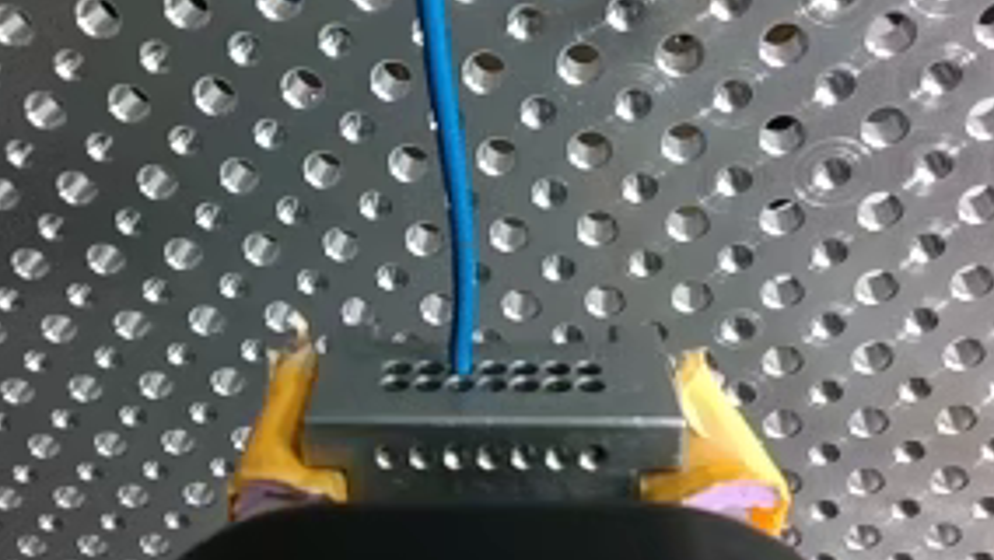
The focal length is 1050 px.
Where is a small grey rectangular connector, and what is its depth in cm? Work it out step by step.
Location: (547, 428)
Endpoints: (306, 418), (680, 418)
Size in pixels = 680 - 306 = 374 px
Real size ~ 4.3 cm
Depth = focal length * real size / size in pixels = 1050 * 4.3 / 374 = 12.1 cm
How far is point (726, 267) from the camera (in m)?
0.241
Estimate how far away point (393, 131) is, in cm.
23.0
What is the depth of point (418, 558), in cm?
8.4
